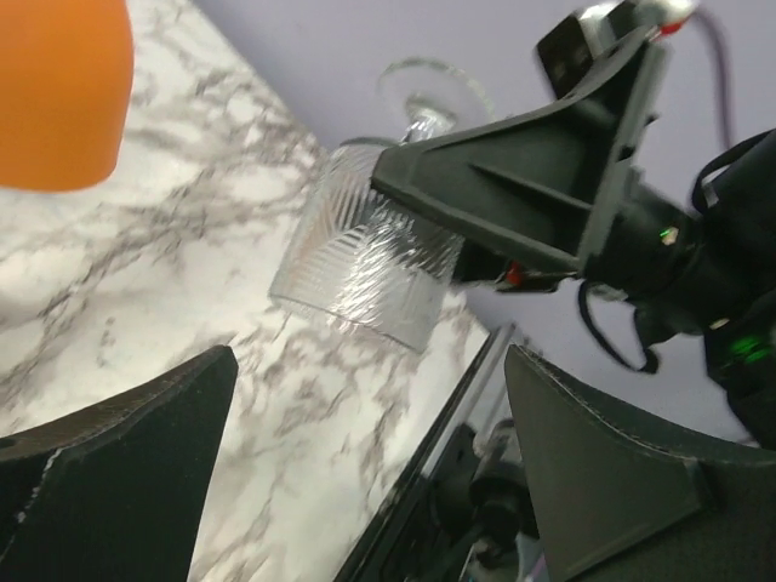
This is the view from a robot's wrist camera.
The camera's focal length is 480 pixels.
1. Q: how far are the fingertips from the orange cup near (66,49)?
About 0.165 m.
